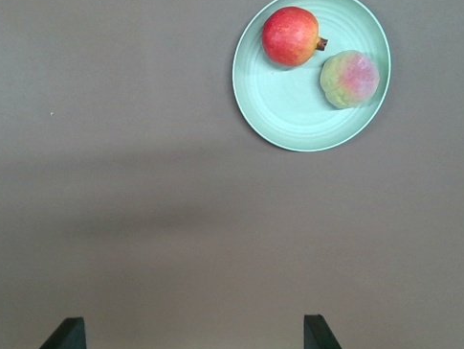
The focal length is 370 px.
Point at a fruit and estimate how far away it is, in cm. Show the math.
Pixel: (290, 32)
Edge pixels: (264, 49), (318, 22)
Apparent size = sqrt((318 - 264)**2 + (49 - 22)**2) = 60 px
True size ~ 7.6 cm
Distance = focal length * true size / apparent size = 370 * 7.6 / 60 = 46.9 cm
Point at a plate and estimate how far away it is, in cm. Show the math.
Pixel: (281, 101)
Edge pixels: (232, 69), (390, 69)
Apparent size = 390 - 232 = 158 px
True size ~ 22.8 cm
Distance = focal length * true size / apparent size = 370 * 22.8 / 158 = 53.4 cm
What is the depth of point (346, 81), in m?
0.492
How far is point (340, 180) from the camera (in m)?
0.591
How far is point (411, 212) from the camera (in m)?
0.599
